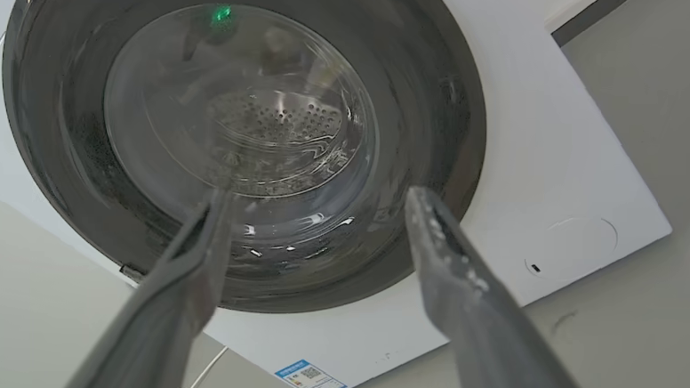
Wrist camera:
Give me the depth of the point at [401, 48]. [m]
Approx. 0.386m

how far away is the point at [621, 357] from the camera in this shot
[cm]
Approx. 56.3cm

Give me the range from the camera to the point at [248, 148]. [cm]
Approx. 54.0cm

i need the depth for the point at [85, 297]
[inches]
Approx. 53.1in

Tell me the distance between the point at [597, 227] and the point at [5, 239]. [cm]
Approx. 151.2cm

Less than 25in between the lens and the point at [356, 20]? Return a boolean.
True

